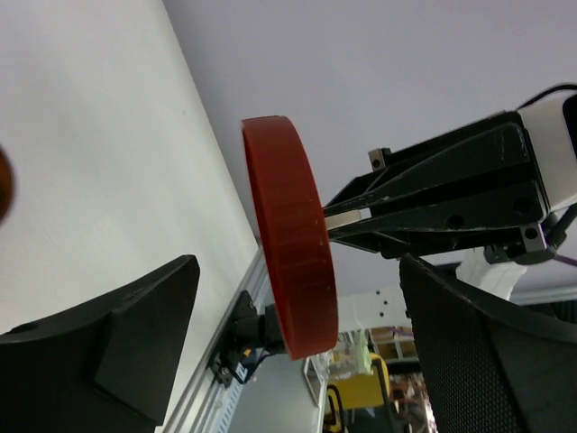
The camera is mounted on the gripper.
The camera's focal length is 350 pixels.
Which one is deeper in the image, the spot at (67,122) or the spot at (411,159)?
The spot at (67,122).
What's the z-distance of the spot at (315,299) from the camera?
Approximately 0.128 m.
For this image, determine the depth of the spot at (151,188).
Approximately 0.542 m.
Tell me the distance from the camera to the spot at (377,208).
Approximately 0.195 m.
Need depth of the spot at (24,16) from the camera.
Approximately 0.391 m.
